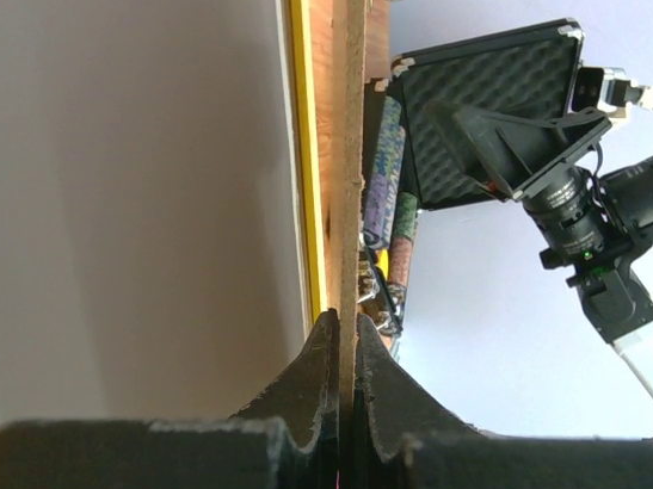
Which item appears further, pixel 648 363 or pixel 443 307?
pixel 443 307

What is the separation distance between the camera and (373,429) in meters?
0.070

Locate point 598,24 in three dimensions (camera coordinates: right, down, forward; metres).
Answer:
(0.378, -0.306, 0.702)

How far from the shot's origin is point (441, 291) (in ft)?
2.964

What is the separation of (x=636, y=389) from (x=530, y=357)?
0.607ft

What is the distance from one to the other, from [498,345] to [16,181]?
86.1 cm

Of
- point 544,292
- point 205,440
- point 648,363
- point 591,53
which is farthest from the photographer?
point 544,292

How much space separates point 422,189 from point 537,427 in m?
0.515

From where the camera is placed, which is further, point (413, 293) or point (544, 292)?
point (413, 293)

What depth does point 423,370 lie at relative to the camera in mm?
965

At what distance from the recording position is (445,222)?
2.823 feet

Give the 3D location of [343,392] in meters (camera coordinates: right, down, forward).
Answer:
(0.003, 0.026, 0.089)

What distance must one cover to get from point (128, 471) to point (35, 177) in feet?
0.584

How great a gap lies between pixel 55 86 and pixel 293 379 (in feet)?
0.512

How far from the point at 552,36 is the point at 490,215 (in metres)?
0.342

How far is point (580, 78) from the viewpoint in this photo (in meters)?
0.496

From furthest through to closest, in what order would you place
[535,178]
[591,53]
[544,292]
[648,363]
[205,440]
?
[544,292]
[591,53]
[648,363]
[535,178]
[205,440]

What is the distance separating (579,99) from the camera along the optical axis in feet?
1.626

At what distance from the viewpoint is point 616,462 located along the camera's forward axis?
0.032 m

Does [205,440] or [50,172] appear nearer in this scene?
[205,440]

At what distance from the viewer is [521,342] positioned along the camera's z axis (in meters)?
0.889

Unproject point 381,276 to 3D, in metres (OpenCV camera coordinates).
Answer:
(0.061, 0.035, 0.568)

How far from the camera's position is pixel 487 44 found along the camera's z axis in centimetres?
56.1
